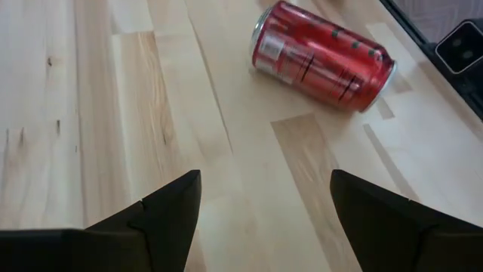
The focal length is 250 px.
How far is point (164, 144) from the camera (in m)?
0.21
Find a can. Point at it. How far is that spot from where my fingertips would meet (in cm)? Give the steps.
Where the fingertips would meet: pixel (266, 181), depth ≈ 11.0 cm
Can: pixel (329, 61), depth ≈ 21.4 cm
Ahead = object depth - fingertip depth = 21.4 - 11.0 = 10.4 cm
Right of the fingertips ≈ 6.5 cm
Down from the fingertips ≈ -8.7 cm
Straight-line distance = √(ahead² + right² + down²) = √(10.4² + 6.5² + (-8.7)²) = 15.0 cm
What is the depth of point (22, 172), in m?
0.18
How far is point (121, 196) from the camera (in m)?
0.18
